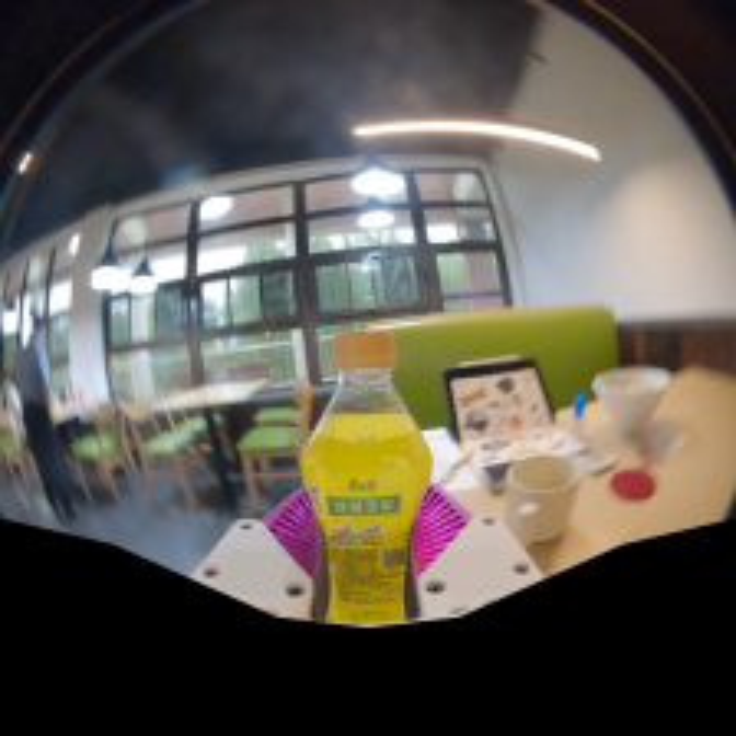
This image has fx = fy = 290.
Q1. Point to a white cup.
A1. [537, 501]

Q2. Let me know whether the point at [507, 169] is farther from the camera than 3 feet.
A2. yes

